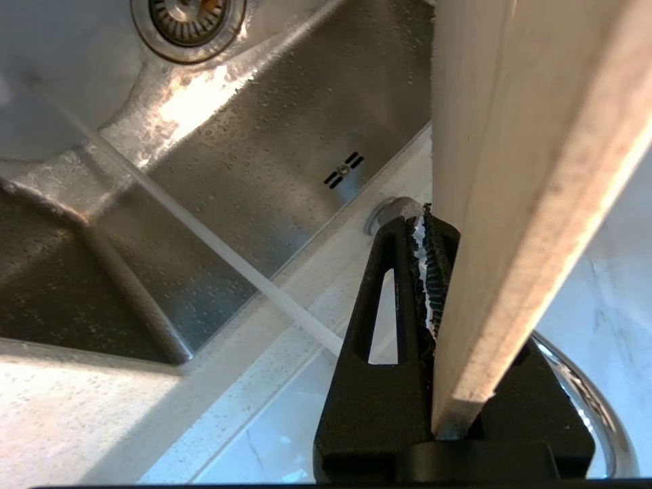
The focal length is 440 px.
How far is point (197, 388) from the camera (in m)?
0.438
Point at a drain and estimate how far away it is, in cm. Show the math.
Location: (187, 28)
Edges: (138, 31), (238, 31)
Span in the image = 238 - 138 = 100 px
Real span ≈ 10.1 cm
Distance = focal length × real span / span in the image = 440 × 10.1 / 100 = 44.4 cm
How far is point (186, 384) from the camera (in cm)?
41.5
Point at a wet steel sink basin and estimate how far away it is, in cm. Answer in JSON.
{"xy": [263, 130], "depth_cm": 49.5}
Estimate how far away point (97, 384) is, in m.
0.313
